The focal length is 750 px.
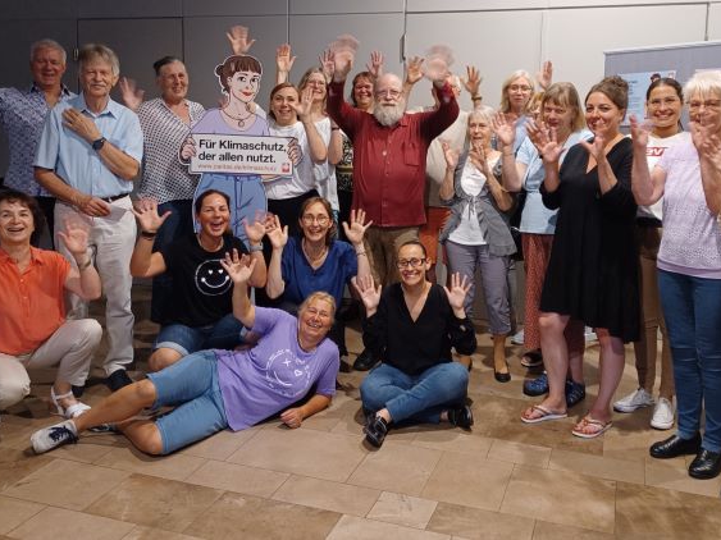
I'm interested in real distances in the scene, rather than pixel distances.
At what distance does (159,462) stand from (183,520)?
48cm

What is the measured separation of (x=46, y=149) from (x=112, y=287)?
75cm

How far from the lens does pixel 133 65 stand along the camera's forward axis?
6078mm

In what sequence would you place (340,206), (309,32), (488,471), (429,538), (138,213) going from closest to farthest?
(429,538)
(488,471)
(138,213)
(340,206)
(309,32)

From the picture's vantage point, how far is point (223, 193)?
365 cm

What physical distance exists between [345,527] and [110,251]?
2.04m

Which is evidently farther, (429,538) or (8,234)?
(8,234)

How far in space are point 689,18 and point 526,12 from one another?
3.29 ft

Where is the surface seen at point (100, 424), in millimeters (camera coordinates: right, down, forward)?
(-1055, 628, 3121)

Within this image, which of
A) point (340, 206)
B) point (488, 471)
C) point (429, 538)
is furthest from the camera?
point (340, 206)

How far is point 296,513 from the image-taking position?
2.57m

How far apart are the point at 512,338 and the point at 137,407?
2.52 meters

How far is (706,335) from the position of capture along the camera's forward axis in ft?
8.77

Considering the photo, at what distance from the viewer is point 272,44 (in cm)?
555

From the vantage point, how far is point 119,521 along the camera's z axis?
253 centimetres

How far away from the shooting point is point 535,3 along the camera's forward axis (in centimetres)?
479

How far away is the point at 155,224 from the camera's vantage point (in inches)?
135

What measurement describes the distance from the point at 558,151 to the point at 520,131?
100 cm

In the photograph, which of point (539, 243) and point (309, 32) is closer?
point (539, 243)

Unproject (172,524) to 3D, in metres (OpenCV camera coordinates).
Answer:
(-0.62, 0.84, 2.51)

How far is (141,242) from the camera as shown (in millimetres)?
3473

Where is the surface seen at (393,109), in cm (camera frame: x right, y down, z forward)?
(18, -85, 394)

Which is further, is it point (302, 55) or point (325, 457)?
point (302, 55)
